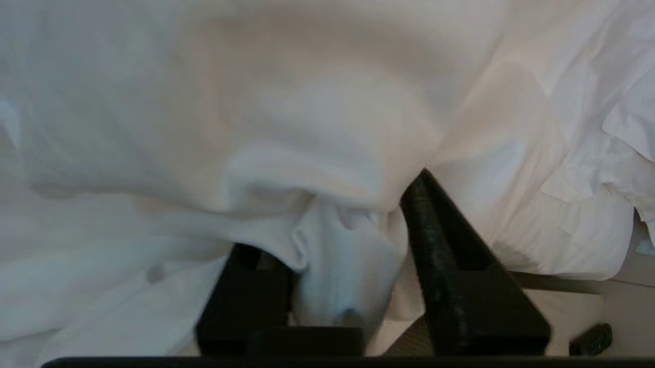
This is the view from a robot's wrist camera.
The spot at (588, 325) is less than 30 centimeters from camera, true?
Answer:
No.
Which one is more in the foreground, the spot at (567, 247) or the spot at (595, 301)?
Answer:
The spot at (567, 247).
From the camera, how far is the spot at (553, 191)? I need it in centimeters.
Answer:
40.4 centimeters.
What's the camera's distance to the spot at (588, 48)? I need it in centimeters.
Answer:
43.2 centimeters.
Is the spot at (613, 148) more than 30 centimeters from where the picture was taken?
Answer:
Yes.
How far from the camera would you say the spot at (508, 251) is? I need it in centimeters.
Answer:
40.6 centimeters.
What is the true 3D distance from the spot at (588, 325) to the spot at (553, 191)? I need it in centimeters.
Answer:
45.3 centimeters.
